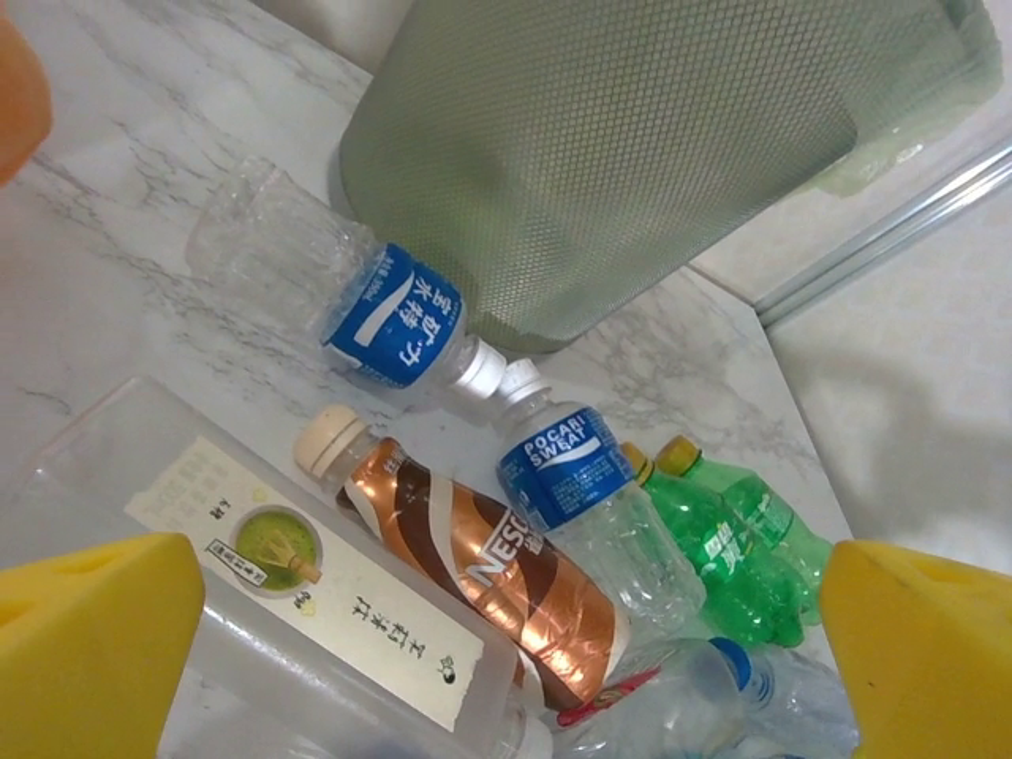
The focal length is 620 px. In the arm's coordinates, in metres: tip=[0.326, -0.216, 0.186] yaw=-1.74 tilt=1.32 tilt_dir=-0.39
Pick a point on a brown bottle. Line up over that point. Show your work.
Brown bottle: at (490, 576)
Spot straight below the gripper: (166, 742)
Offset right in the image ~ 0.089 m
Offset up in the image ~ 0.064 m
Image right, in the arm's axes = (cos(yaw), sin(yaw)) = (cos(-1.74), sin(-1.74)) = (-0.168, -0.986)
Image up, in the arm's axes = (-sin(yaw), cos(yaw)) = (0.986, -0.168)
Move = offset right * image right + offset up * image up = 0.089 * (-0.168, -0.986) + 0.064 * (0.986, -0.168) = (0.048, -0.099) m
Target = tip + move = (0.326, -0.216) + (0.048, -0.099) = (0.374, -0.315) m
Length of the move = sqrt(0.048**2 + (-0.099)**2) = 0.110 m
Already lined up (within 0.02 m)? 0.110 >= 0.02, so no
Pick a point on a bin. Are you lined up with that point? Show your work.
Bin: at (634, 144)
Spot straight below the gripper: (166, 742)
Offset right in the image ~ 0.070 m
Offset up in the image ~ 0.217 m
Image right, in the arm's axes = (cos(yaw), sin(yaw)) = (cos(-1.74), sin(-1.74)) = (-0.168, -0.986)
Image up, in the arm's axes = (-sin(yaw), cos(yaw)) = (0.986, -0.168)
Move = offset right * image right + offset up * image up = 0.070 * (-0.168, -0.986) + 0.217 * (0.986, -0.168) = (0.202, -0.105) m
Target = tip + move = (0.326, -0.216) + (0.202, -0.105) = (0.528, -0.321) m
Length of the move = sqrt(0.202**2 + (-0.105)**2) = 0.228 m
Lined up (within 0.02 m)? 0.228 >= 0.02, so no
